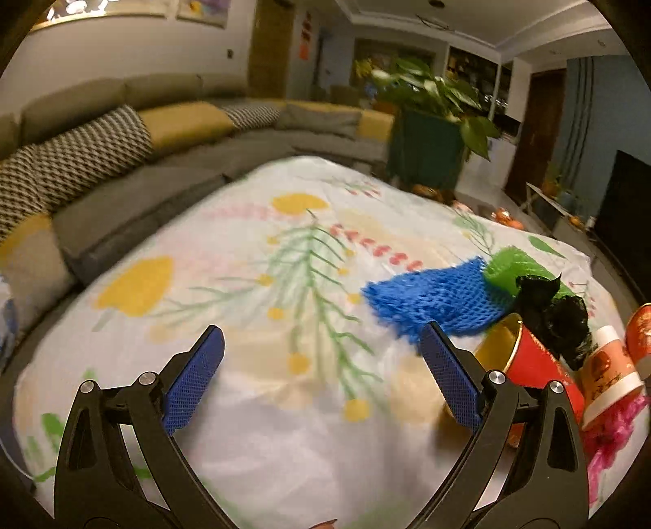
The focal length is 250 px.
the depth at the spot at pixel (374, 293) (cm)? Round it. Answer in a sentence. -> The range from the camera to the spot at pixel (374, 293) is 17 cm.
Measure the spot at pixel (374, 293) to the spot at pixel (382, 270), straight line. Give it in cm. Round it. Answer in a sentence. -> Between the spot at pixel (374, 293) and the spot at pixel (382, 270), the distance is 4 cm.
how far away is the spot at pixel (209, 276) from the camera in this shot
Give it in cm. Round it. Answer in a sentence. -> The estimated depth of the spot at pixel (209, 276) from the camera is 16 cm.
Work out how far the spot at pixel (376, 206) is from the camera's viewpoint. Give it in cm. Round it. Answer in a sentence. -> The photo places the spot at pixel (376, 206) at a depth of 31 cm.
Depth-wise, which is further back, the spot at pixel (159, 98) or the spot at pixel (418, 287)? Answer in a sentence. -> In terms of distance to the camera, between the spot at pixel (159, 98) and the spot at pixel (418, 287) the larger belongs to the spot at pixel (159, 98).
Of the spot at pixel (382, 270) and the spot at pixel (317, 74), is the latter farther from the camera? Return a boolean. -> true
